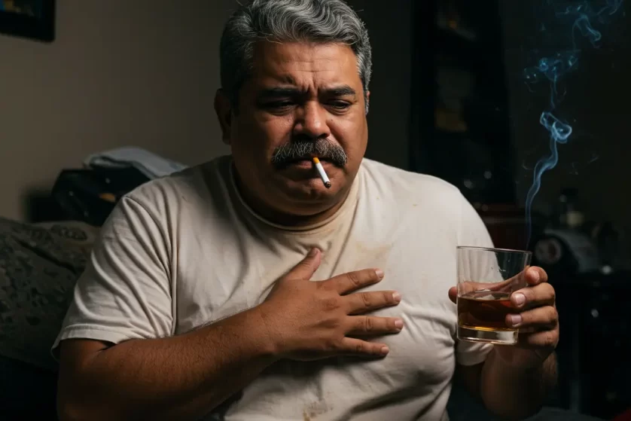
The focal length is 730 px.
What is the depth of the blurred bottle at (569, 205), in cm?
272.5
